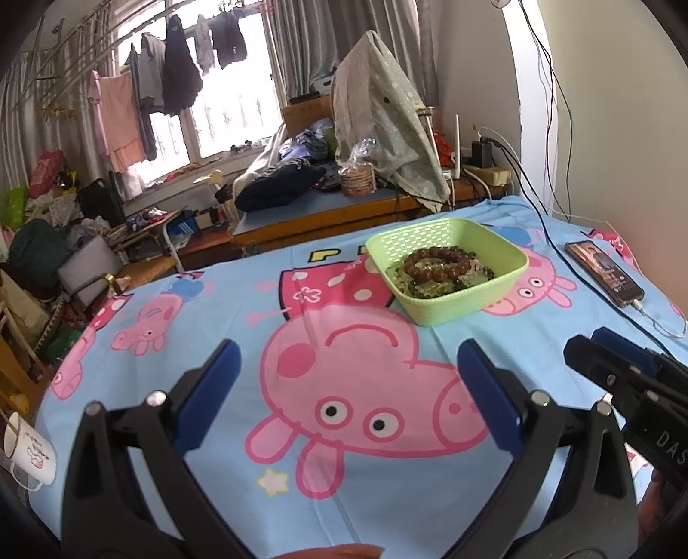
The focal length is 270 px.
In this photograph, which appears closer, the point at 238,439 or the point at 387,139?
the point at 238,439

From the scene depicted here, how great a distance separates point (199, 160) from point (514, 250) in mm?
2091

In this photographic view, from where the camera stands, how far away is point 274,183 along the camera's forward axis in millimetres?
619

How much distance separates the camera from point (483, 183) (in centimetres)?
54.5

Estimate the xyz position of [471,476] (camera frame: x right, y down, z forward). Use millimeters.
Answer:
(90, 151, 136)

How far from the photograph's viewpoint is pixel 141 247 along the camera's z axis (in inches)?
55.84

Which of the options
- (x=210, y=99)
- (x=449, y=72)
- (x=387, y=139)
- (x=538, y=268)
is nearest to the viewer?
(x=538, y=268)

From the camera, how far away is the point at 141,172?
1482mm

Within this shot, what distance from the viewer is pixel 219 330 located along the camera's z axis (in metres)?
0.326

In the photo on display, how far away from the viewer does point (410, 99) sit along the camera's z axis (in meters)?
0.453

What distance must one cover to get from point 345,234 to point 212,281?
27.7 centimetres

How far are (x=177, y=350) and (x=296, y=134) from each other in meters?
1.381

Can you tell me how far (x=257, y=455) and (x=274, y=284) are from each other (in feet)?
0.886

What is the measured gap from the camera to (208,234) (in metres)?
1.697

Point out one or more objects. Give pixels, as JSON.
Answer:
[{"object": "pig-print blue sheet", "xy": [215, 430]}, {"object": "white mug", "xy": [30, 452]}, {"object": "brown bead bracelet", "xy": [437, 267]}]

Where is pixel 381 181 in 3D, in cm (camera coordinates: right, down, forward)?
(7.8, -21.5, 60.6)

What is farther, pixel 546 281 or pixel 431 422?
pixel 546 281

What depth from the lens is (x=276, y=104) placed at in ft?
5.311
